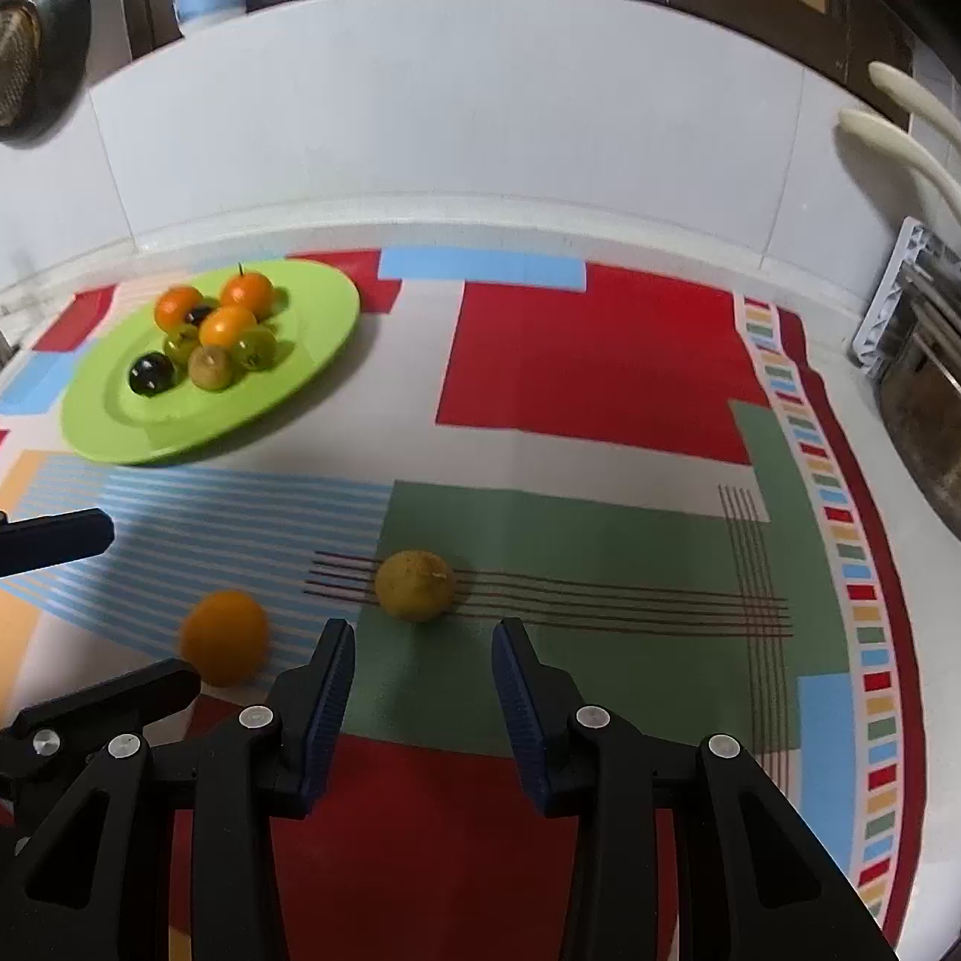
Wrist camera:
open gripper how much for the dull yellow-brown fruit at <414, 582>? 0.027 m.
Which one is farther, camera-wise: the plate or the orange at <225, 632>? The plate.
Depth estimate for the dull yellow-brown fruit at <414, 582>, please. 0.148 m.
